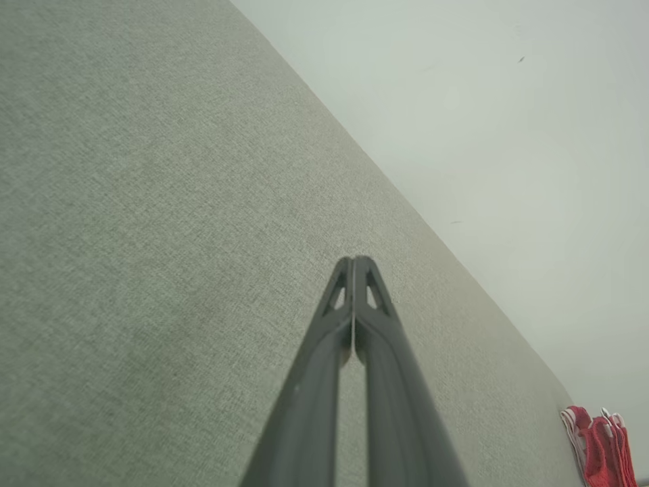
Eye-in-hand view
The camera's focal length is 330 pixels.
Which one is more distant from the lens: the spot at x=117, y=187 or the spot at x=630, y=159?
a) the spot at x=630, y=159 b) the spot at x=117, y=187
a
Which one is more distant from the lens: the spot at x=312, y=232 or the spot at x=485, y=314?
a) the spot at x=485, y=314 b) the spot at x=312, y=232
a
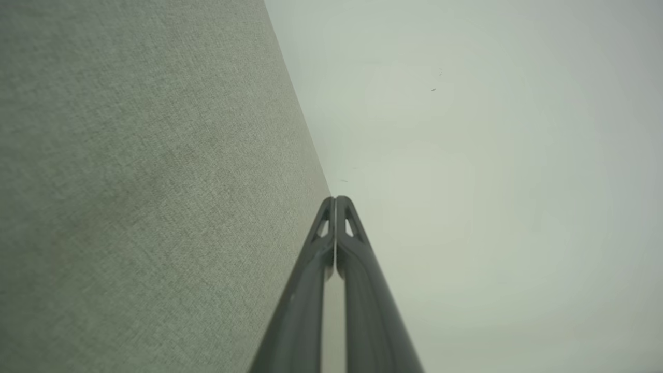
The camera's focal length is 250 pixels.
Which one is more distant from the lens: the spot at x=169, y=81 or the spot at x=53, y=162?
a) the spot at x=169, y=81 b) the spot at x=53, y=162
a
Which one is more distant from the lens: the spot at x=519, y=103 or the spot at x=158, y=115?
a) the spot at x=158, y=115 b) the spot at x=519, y=103
b
